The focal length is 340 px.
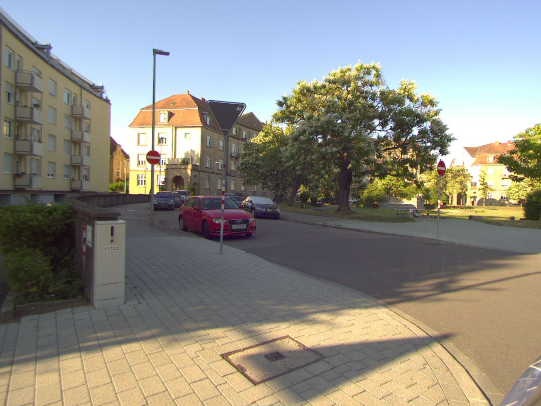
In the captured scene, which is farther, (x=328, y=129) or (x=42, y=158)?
(x=42, y=158)

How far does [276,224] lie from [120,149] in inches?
2907

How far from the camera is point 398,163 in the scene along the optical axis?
77.8 ft

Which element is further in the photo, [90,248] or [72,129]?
[72,129]

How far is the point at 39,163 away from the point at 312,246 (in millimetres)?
33452

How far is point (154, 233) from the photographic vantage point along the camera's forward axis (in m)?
10.7

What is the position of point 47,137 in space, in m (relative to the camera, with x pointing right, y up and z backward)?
(-22.86, 6.50, -34.45)

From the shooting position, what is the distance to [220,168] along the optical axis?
71688 millimetres

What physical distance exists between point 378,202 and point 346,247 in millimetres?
68267

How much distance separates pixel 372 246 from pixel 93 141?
44.6 meters

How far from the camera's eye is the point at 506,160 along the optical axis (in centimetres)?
2102

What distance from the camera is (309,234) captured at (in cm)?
1212

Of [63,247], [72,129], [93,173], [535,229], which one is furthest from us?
[93,173]

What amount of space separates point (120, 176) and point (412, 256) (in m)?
78.4

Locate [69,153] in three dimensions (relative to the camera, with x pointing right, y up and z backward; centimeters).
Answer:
(-2328, 558, -3895)

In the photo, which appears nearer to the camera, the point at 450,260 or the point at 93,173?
the point at 450,260

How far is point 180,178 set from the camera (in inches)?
2544

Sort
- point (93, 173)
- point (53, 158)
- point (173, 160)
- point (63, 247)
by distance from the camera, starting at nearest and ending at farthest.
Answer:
point (63, 247) < point (53, 158) < point (93, 173) < point (173, 160)

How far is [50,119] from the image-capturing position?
115 ft

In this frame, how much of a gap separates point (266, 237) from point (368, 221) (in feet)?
29.2

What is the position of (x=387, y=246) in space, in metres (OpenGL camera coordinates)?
(3.36, -1.21, -9.66)

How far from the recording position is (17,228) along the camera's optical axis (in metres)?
4.83

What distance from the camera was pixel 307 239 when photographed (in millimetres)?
10883
